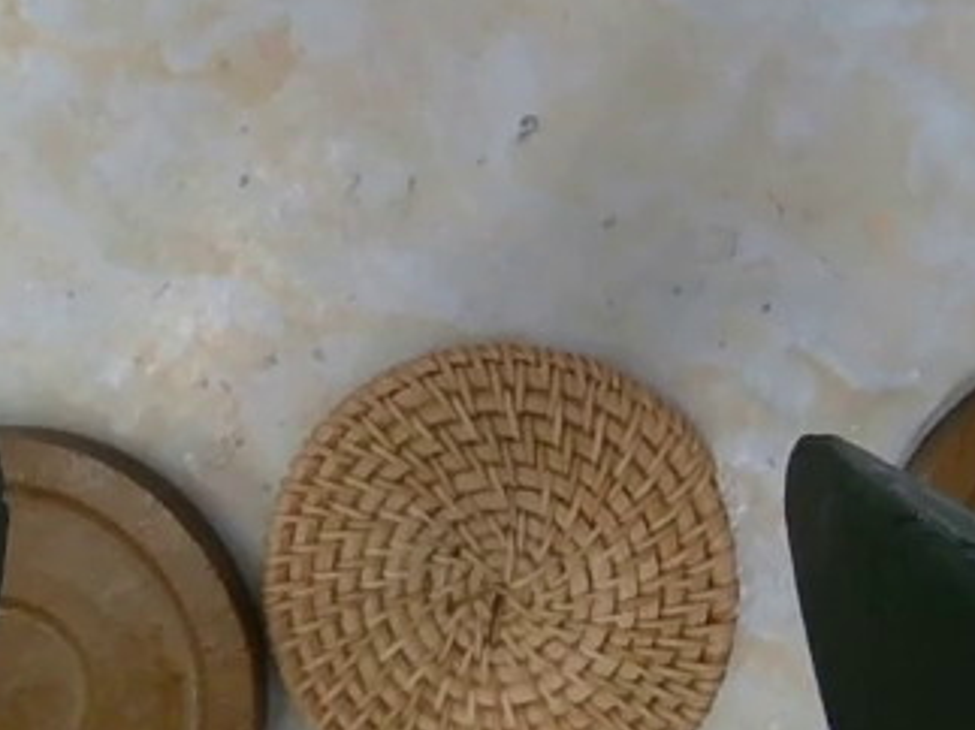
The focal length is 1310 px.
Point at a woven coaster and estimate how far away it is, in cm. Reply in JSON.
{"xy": [505, 574], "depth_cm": 26.4}
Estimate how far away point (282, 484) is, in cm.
26.8
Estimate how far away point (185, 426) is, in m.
0.28
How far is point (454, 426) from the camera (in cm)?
26.6
